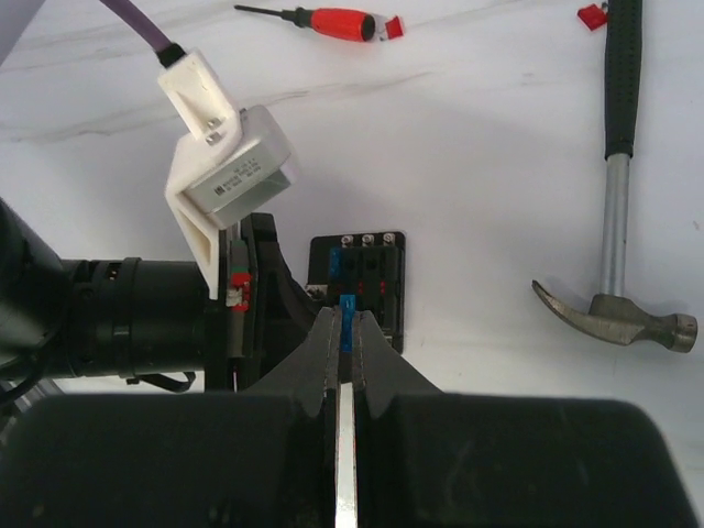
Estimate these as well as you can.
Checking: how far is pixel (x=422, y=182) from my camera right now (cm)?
30.8 centimetres

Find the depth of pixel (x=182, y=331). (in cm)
19.8 centimetres

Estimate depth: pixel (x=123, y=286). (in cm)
19.7 centimetres

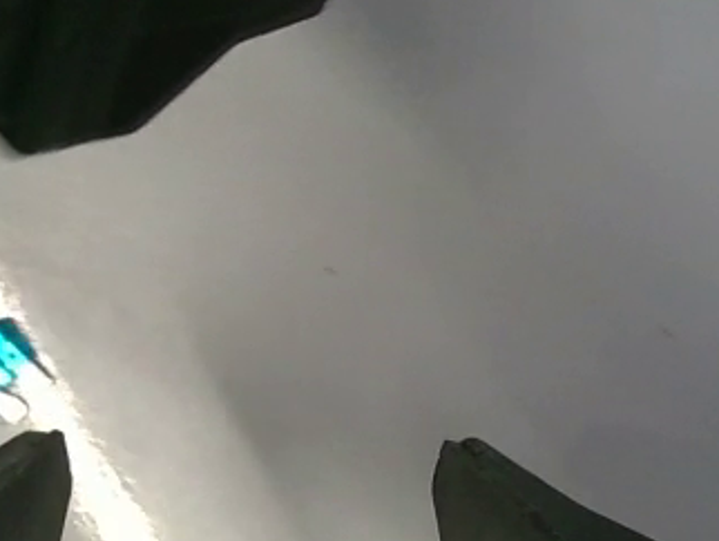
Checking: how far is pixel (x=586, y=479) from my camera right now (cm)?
19.0 centimetres

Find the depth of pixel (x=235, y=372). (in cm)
19.3 centimetres

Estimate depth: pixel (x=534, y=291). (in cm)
19.0 centimetres

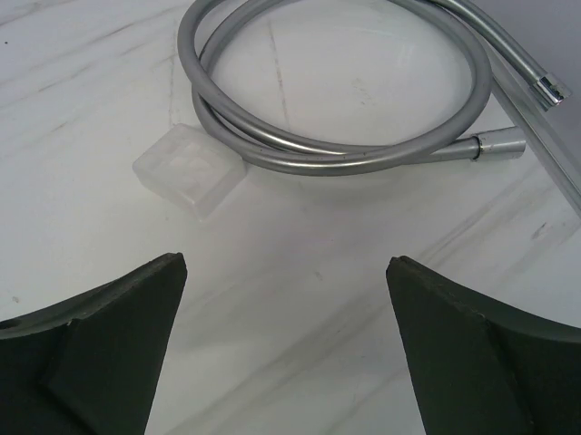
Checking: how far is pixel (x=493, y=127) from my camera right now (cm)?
25.9 centimetres

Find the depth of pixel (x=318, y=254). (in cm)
21.9 centimetres

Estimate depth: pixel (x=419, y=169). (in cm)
24.9 centimetres

